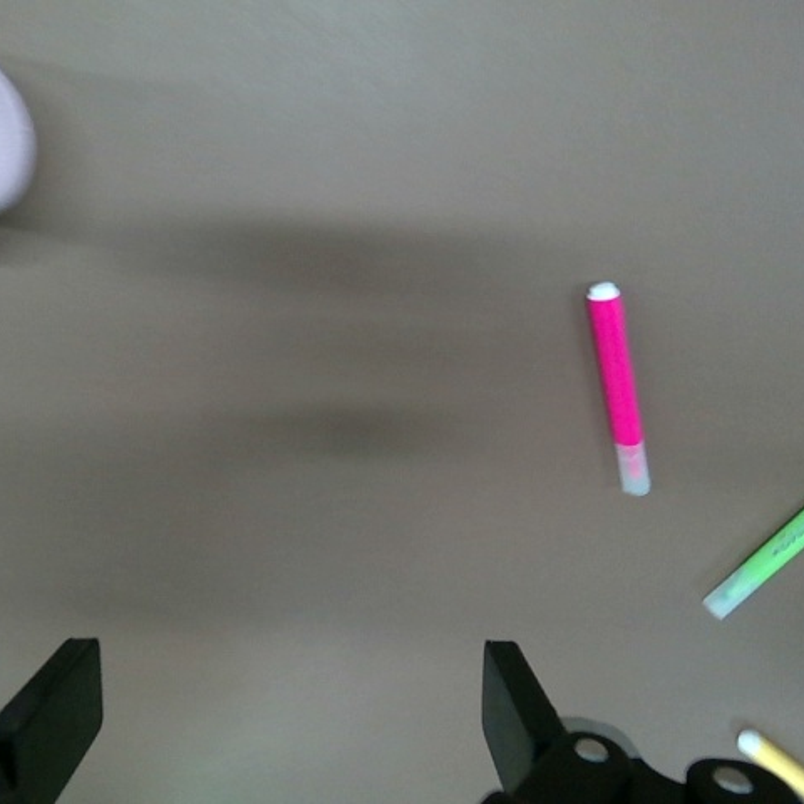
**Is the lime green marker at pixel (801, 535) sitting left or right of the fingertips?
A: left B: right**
B

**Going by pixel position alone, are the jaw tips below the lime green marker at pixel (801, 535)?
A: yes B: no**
A

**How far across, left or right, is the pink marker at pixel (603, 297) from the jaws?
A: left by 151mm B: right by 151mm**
B

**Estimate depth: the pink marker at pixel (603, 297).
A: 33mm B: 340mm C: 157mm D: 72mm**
B

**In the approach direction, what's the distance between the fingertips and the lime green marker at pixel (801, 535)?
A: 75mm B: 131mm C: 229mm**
C

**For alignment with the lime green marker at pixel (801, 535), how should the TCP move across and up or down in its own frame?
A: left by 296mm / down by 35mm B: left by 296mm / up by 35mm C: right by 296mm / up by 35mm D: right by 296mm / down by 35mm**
D

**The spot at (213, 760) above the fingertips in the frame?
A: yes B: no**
B

